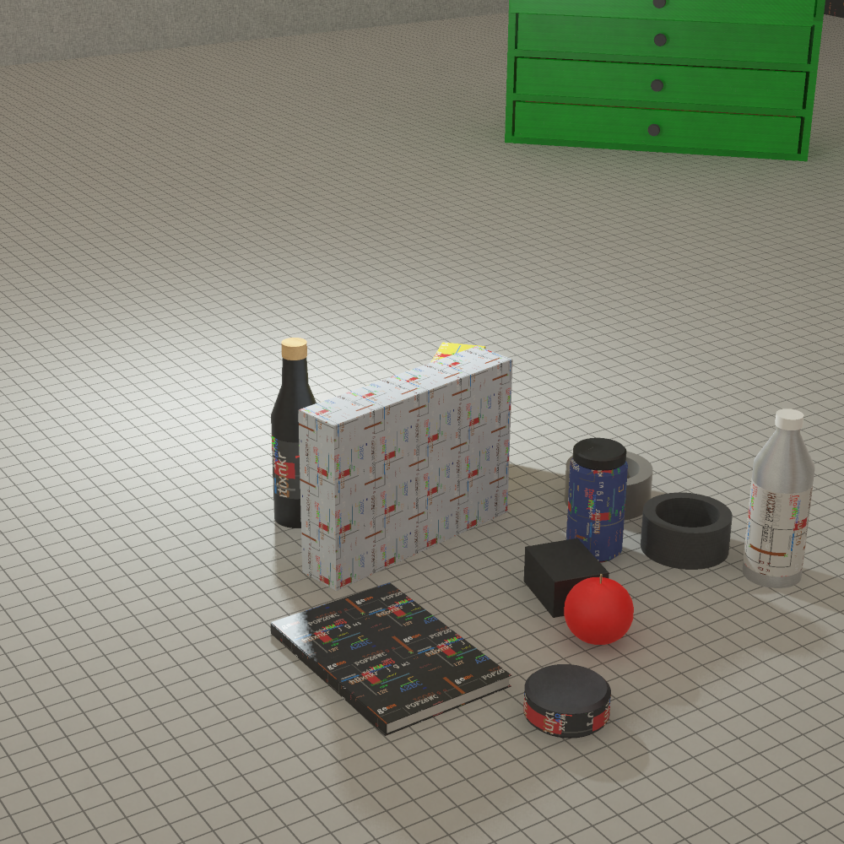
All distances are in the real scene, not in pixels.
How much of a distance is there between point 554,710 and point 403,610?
25.9 centimetres

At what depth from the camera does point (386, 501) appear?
179.7 centimetres

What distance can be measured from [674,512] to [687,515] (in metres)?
0.016

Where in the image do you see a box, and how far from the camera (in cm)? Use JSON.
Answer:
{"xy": [559, 571], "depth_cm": 173.5}

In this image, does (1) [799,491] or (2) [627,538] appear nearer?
(1) [799,491]

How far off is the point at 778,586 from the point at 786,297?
39.74 inches

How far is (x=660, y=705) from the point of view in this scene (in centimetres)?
158.5

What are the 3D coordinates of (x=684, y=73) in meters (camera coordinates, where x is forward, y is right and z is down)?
(3.493, 0.581, -0.772)

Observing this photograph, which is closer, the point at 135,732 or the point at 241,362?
the point at 135,732

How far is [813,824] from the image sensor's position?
1.417 metres

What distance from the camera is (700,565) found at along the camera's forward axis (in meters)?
1.835

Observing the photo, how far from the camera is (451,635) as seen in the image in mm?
1675

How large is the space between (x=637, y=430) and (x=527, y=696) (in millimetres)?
726

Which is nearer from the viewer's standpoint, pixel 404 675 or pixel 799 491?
pixel 404 675

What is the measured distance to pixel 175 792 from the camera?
1449mm

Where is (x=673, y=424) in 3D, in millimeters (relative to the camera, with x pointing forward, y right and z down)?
(2210, 351, 4)

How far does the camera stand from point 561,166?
346.6cm

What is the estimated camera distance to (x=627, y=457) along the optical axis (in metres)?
2.002
